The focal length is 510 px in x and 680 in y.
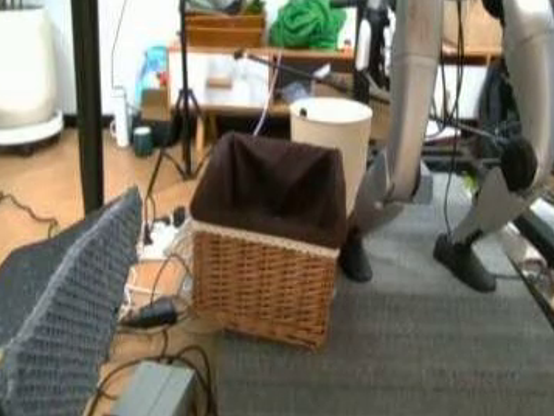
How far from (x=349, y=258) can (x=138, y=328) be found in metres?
0.575

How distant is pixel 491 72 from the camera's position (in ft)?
7.463

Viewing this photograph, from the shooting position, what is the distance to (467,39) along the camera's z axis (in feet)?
7.532

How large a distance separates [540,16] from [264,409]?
859 millimetres

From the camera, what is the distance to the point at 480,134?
2.002 meters

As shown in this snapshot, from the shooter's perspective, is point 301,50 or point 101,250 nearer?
point 101,250

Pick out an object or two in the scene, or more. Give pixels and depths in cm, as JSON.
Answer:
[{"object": "wicker basket", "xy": [272, 233], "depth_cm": 101.6}]

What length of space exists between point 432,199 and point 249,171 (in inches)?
27.78

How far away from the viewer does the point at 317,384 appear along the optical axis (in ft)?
3.441

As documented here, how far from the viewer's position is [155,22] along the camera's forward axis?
2610 mm

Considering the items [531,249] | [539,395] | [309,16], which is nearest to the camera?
[539,395]

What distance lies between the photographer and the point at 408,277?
1.314m

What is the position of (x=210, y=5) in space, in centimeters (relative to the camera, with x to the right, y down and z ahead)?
(-30.4, -70.3, 232.7)

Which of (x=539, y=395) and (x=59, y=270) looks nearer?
(x=59, y=270)

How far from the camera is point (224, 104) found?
93.01 inches

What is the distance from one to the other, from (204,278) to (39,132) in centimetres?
165.9

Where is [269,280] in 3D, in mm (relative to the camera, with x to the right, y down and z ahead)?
(-14, 111, 1050)

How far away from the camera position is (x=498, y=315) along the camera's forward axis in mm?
1176
